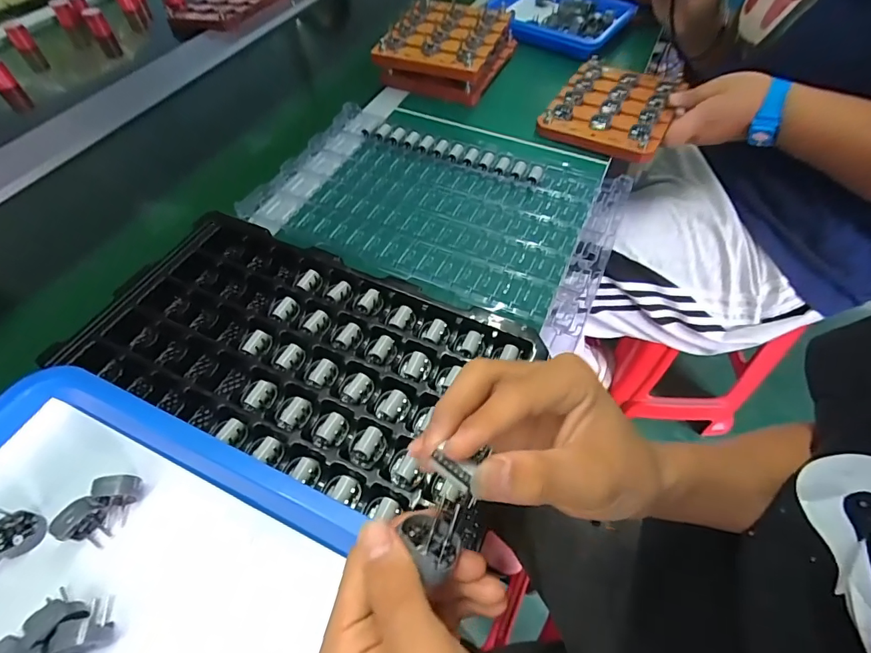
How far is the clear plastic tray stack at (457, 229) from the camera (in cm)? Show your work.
Opposite edges: (239, 201), (583, 325)
Real span ~ 39.9 cm
Apparent span = sqrt((583 - 239)**2 + (325 - 201)**2) = 366 px
Focal length ~ 450 px
Depth = focal length * real span / apparent span = 450 * 39.9 / 366 = 49.1 cm
